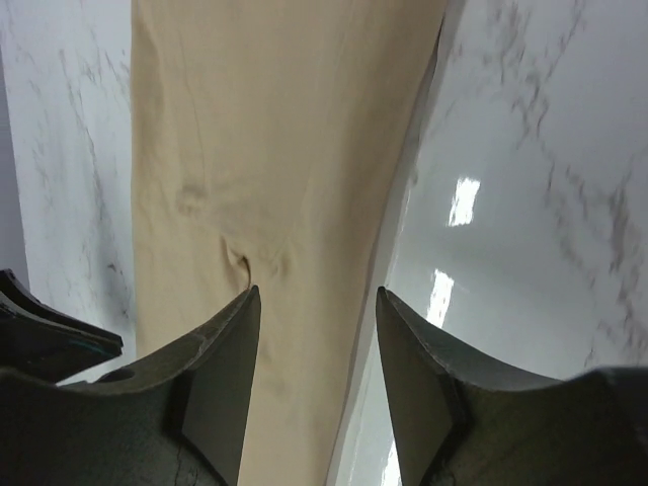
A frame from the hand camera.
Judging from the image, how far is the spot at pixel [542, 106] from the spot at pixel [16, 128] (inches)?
Approx. 23.9 inches.
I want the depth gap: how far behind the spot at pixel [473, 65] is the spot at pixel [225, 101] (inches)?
Approx. 3.3 inches.
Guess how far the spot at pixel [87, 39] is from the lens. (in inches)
Approx. 13.5 inches.
